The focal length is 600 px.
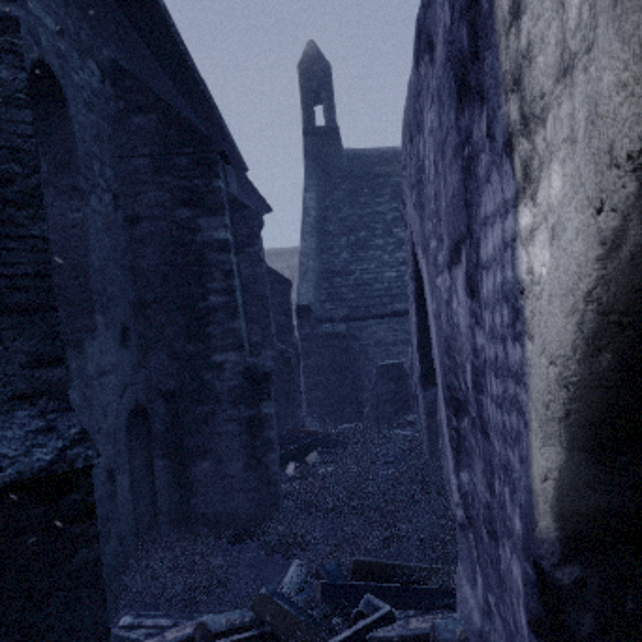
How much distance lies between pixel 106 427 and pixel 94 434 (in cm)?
29

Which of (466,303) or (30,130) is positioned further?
(30,130)

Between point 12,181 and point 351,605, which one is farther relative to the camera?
point 351,605

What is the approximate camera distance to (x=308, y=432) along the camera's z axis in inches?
484

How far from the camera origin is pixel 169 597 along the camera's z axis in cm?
640

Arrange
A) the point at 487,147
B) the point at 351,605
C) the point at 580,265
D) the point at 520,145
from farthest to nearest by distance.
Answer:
1. the point at 351,605
2. the point at 487,147
3. the point at 520,145
4. the point at 580,265

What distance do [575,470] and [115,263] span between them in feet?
22.4

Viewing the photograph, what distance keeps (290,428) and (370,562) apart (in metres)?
6.94

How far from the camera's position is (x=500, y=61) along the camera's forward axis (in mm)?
1515

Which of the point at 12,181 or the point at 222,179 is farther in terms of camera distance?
the point at 222,179

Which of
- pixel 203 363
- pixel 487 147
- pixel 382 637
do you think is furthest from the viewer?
pixel 203 363

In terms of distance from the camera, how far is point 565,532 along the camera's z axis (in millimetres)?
1472

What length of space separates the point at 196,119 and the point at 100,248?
6.70 m

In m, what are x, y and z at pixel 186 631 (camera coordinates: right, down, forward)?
(-1.01, 2.46, 5.04)

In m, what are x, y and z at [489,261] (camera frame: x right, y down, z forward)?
(0.59, -0.20, 2.00)

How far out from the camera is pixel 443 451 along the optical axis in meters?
4.42

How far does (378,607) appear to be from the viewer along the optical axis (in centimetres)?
473

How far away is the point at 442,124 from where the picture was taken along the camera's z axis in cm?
283

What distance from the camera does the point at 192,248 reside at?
7968 millimetres

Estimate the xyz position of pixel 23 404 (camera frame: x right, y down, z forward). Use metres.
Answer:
(-1.36, 0.39, 3.13)

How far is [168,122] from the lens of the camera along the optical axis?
7935 mm

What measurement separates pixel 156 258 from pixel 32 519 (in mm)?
5362

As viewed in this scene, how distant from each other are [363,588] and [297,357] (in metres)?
11.7
